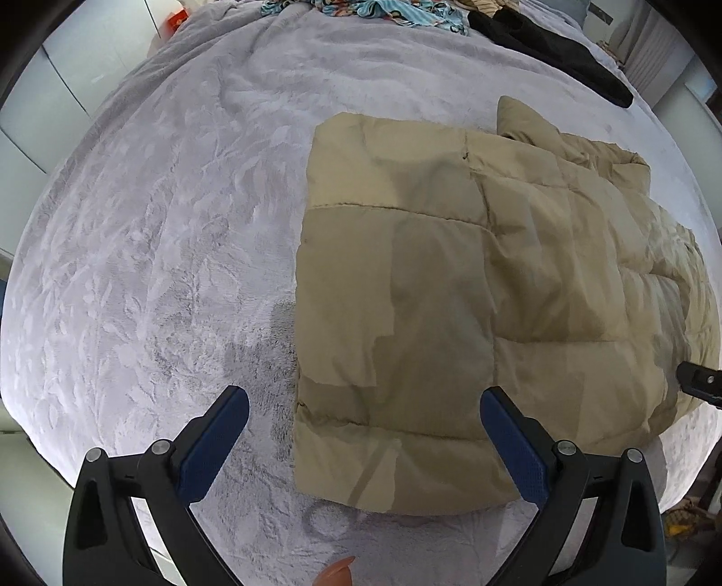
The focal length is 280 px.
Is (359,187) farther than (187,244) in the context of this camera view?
No

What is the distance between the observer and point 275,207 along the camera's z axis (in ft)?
0.688

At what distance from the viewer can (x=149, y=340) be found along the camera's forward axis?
0.175m

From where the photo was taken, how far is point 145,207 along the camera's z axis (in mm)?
211

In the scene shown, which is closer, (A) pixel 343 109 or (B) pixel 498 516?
(B) pixel 498 516

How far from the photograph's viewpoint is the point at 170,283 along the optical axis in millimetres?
189

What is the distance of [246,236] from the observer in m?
0.203

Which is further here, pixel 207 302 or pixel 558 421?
pixel 207 302

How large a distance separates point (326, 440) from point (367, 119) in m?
0.219

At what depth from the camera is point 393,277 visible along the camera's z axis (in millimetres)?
146

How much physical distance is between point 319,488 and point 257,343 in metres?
0.102

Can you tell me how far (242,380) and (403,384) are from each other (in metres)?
0.107

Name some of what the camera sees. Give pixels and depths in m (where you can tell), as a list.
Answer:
- black garment (555, 49)
- blue patterned garment (361, 9)
- grey-lilac plush bed cover (158, 235): 0.203 m
- tan quilted puffer jacket (474, 307): 0.144 m

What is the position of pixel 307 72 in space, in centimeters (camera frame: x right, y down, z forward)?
(-7.5, -32.1, 27.0)

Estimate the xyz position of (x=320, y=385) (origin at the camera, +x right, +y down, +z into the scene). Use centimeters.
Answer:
(-2.3, 4.1, 14.5)

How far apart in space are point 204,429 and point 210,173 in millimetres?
249

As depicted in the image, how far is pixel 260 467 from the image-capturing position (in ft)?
0.498

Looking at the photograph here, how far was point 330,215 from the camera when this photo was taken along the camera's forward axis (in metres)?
0.157
